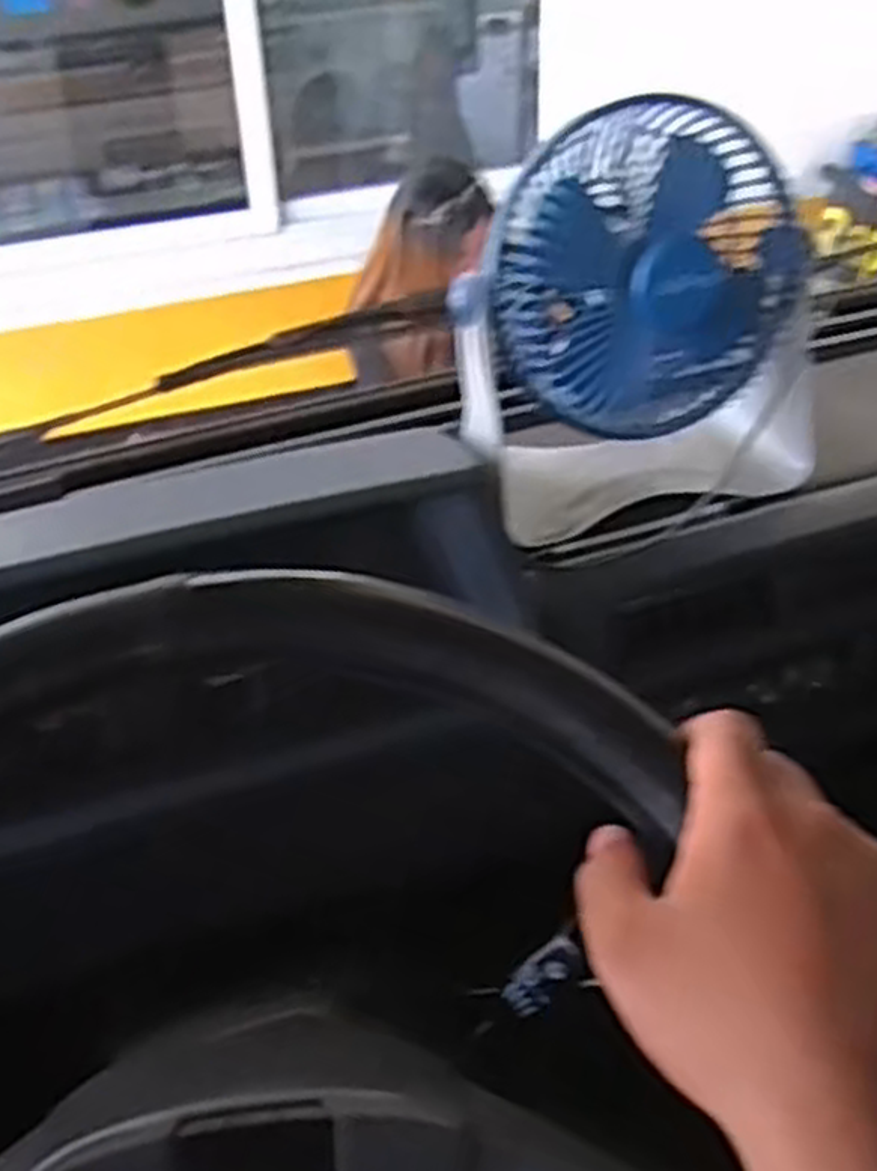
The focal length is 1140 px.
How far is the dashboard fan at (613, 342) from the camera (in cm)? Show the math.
Endpoints: (630, 96), (630, 506)
Actual size ≈ 22.3 cm
Size in the image = 506 - 96 = 410 px
Depth = focal length * actual size / size in the image = 1140 * 22.3 / 410 = 62.0 cm
